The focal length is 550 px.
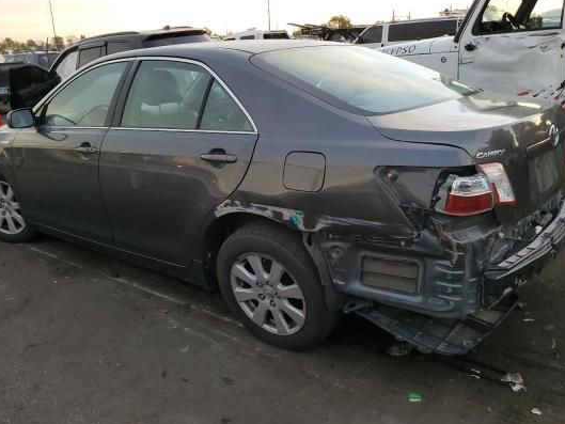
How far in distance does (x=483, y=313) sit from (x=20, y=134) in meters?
3.60

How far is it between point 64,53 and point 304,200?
726cm

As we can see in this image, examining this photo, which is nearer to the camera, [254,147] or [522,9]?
[254,147]

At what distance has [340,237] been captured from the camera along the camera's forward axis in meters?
2.62

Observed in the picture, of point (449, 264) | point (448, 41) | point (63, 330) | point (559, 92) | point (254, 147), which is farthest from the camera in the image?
point (448, 41)

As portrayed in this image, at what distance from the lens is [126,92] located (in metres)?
3.57

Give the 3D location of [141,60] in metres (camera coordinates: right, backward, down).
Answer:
(-0.91, -3.55, -0.98)

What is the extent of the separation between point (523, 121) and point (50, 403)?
8.94ft

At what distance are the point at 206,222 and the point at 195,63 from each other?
3.12 feet

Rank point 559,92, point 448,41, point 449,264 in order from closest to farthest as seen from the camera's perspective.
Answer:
point 449,264 → point 559,92 → point 448,41

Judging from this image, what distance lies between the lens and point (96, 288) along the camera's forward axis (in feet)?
13.1

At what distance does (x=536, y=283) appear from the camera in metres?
3.75

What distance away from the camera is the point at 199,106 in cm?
318

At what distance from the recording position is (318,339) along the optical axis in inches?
116

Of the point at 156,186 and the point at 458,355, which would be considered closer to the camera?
the point at 458,355

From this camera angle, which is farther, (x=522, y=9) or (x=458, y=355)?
(x=522, y=9)

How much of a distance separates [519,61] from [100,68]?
4.47m

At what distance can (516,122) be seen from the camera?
2649 millimetres

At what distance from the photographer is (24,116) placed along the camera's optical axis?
4148 millimetres

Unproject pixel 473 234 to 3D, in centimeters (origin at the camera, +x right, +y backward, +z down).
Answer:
(83, -240, 10)

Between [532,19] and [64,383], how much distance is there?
5.80 m

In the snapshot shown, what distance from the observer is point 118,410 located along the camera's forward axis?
269 cm

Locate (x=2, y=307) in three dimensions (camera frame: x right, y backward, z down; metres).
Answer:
(-1.91, -3.77, 0.65)
